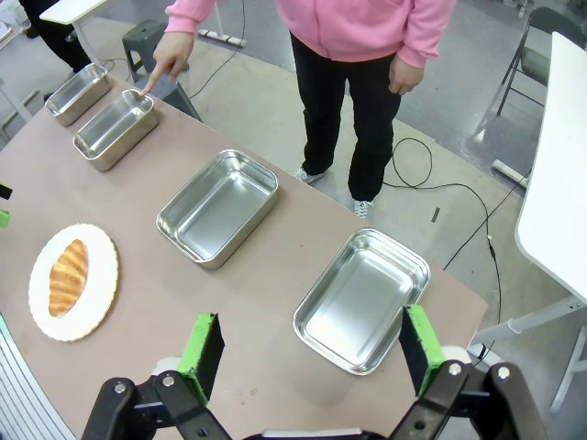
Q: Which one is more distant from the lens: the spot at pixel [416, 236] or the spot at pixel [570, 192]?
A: The spot at pixel [416, 236]
